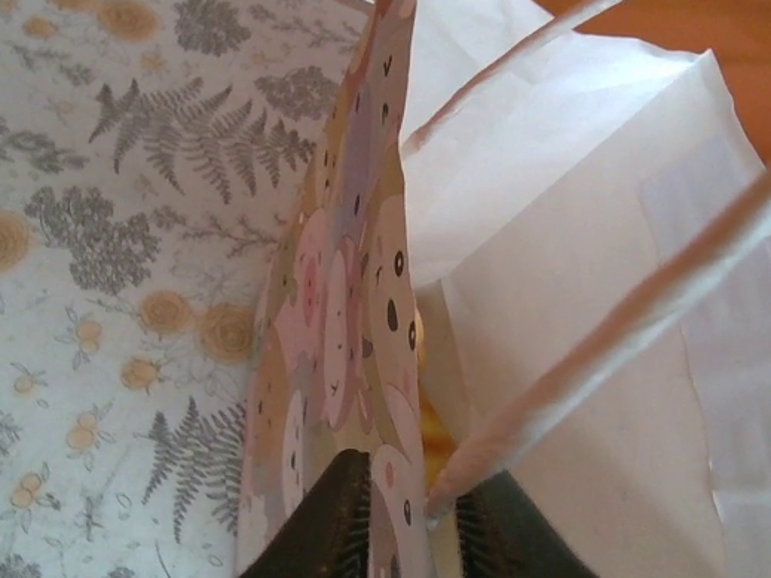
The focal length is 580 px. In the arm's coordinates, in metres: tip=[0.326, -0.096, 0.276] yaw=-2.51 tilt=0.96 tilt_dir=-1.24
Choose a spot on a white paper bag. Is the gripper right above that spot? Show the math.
White paper bag: at (538, 174)
Going straight down, the gripper lands at: (226, 526)
Offset right in the image ≈ 0.088 m
Offset up in the image ≈ 0.132 m
Image right, in the arm's axes = (cos(yaw), sin(yaw)) = (cos(-2.51), sin(-2.51)) = (-0.807, -0.590)
Image up, in the arm's axes = (-sin(yaw), cos(yaw)) = (0.590, -0.807)
Move = offset right × image right + offset up × image up = 0.088 × (-0.807, -0.590) + 0.132 × (0.590, -0.807) = (0.007, -0.158) m
New position = tip + move = (0.326, -0.096) + (0.007, -0.158) = (0.333, -0.254) m
Distance to move = √(0.007² + (-0.158)²) = 0.158 m
Lined up (within 0.02 m)? 0.158 ≥ 0.02, so no
